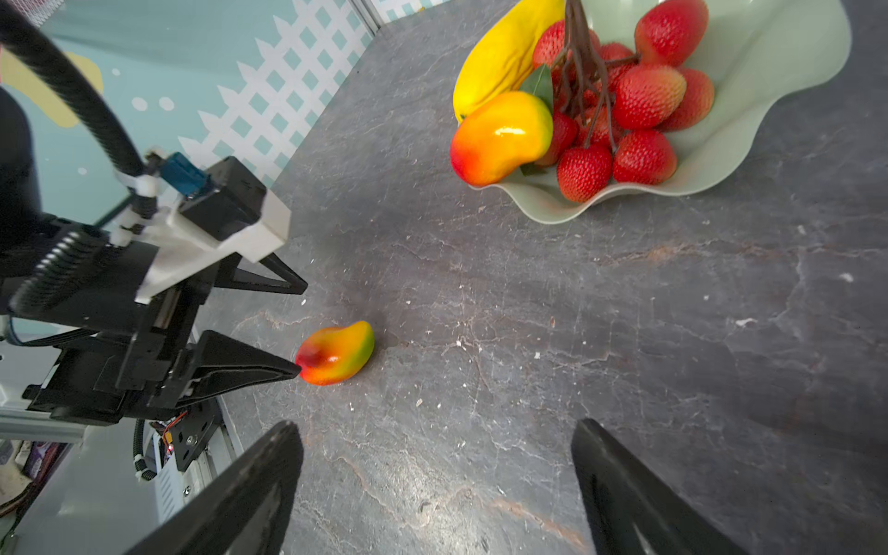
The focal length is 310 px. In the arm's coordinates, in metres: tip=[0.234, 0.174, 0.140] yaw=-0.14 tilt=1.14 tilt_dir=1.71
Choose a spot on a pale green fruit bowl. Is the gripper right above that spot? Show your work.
Pale green fruit bowl: at (775, 47)
Where the gripper would land: (549, 472)
Offset right in the picture ~ 0.182 m
Offset up in the picture ~ 0.193 m
Picture right, in the arm's axes = (cos(yaw), sin(yaw)) = (cos(-0.14), sin(-0.14)) = (0.990, -0.140)
Picture up, in the arm's axes = (-sin(yaw), cos(yaw)) = (0.140, 0.990)
Move = offset right * picture right + offset up * picture up = 0.182 * (0.990, -0.140) + 0.193 * (0.140, 0.990) = (0.207, 0.166) m
Goal = tip + move = (0.234, 0.174) + (0.207, 0.166) = (0.441, 0.340) m
Distance to move = sqrt(0.207**2 + 0.166**2) = 0.265 m
Lined up (within 0.02 m)? 0.265 >= 0.02, so no
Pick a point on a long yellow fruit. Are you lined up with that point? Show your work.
Long yellow fruit: at (497, 66)
Where the gripper would land: (549, 472)
Offset right in the picture ~ 0.032 m (as if seen from straight overhead; perspective puts the point's pixel left of the landing spot)
Offset up in the picture ~ 0.251 m
Picture right, in the arm's axes = (cos(yaw), sin(yaw)) = (cos(-0.14), sin(-0.14)) = (0.990, -0.140)
Picture up, in the arm's axes = (-sin(yaw), cos(yaw)) = (0.140, 0.990)
Move = offset right * picture right + offset up * picture up = 0.032 * (0.990, -0.140) + 0.251 * (0.140, 0.990) = (0.067, 0.244) m
Goal = tip + move = (0.234, 0.174) + (0.067, 0.244) = (0.301, 0.418) m
Distance to move = sqrt(0.067**2 + 0.244**2) = 0.253 m
Lined up (within 0.02 m)? 0.253 >= 0.02, so no
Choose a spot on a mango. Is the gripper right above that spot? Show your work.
Mango: at (504, 137)
Where the gripper would land: (549, 472)
Offset right in the picture ~ 0.028 m (as if seen from straight overhead; perspective puts the point's pixel left of the landing spot)
Offset up in the picture ~ 0.169 m
Picture right, in the arm's axes = (cos(yaw), sin(yaw)) = (cos(-0.14), sin(-0.14)) = (0.990, -0.140)
Picture up, in the arm's axes = (-sin(yaw), cos(yaw)) = (0.140, 0.990)
Move = offset right * picture right + offset up * picture up = 0.028 * (0.990, -0.140) + 0.169 * (0.140, 0.990) = (0.051, 0.163) m
Goal = tip + move = (0.234, 0.174) + (0.051, 0.163) = (0.285, 0.337) m
Distance to move = sqrt(0.051**2 + 0.163**2) = 0.171 m
Lined up (within 0.02 m)? 0.171 >= 0.02, so no
